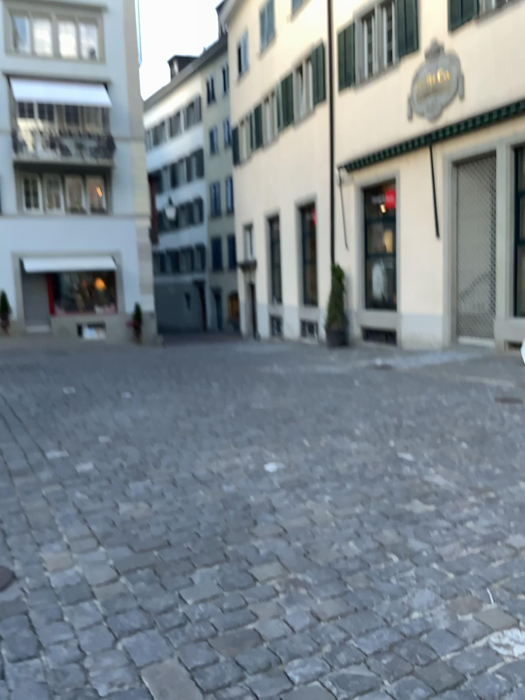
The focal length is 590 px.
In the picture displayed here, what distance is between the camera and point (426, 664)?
196 centimetres

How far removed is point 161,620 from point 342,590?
0.74 meters

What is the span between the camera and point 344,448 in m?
4.45

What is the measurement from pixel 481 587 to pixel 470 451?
201cm

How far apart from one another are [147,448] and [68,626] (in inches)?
89.7

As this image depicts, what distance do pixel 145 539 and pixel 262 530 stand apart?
1.94 ft

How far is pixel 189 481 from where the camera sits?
3.77 metres

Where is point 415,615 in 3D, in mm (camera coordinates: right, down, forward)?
(586, 1036, 2236)

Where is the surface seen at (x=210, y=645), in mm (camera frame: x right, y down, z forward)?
(-178, 1063, 2066)

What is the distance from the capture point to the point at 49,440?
4.72 meters

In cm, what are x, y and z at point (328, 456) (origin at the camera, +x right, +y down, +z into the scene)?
(48, 83, 427)

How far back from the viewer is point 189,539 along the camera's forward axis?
9.61 ft

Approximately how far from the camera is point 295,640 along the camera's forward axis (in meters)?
2.10

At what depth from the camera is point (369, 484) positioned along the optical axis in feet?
12.1

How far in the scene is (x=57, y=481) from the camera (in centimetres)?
380

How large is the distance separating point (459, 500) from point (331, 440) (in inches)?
55.2

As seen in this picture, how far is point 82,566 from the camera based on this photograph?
2.67 m
